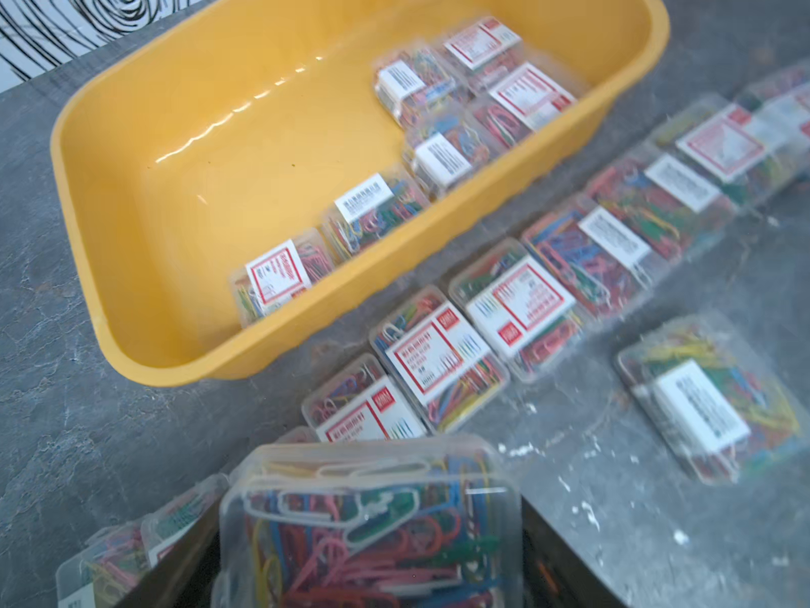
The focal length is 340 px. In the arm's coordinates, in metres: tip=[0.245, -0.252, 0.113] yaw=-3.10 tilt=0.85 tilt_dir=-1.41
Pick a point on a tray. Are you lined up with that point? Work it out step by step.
Tray: at (212, 142)
Where the gripper would land if it went straight down: (398, 474)
Offset right in the image: about -0.156 m
Offset up in the image: about 0.249 m
Image right, in the arm's axes = (cos(yaw), sin(yaw)) = (cos(-3.10), sin(-3.10)) = (-0.999, -0.042)
Image up, in the arm's axes = (-sin(yaw), cos(yaw)) = (0.042, -0.999)
Move = offset right * image right + offset up * image up = -0.156 * (-0.999, -0.042) + 0.249 * (0.042, -0.999) = (0.166, -0.242) m
New position = tip + move = (0.245, -0.252) + (0.166, -0.242) = (0.411, -0.494) m
Distance to move = sqrt(0.166^2 + (-0.242)^2) = 0.293 m
Lined up (within 0.02 m)? 0.293 >= 0.02, so no
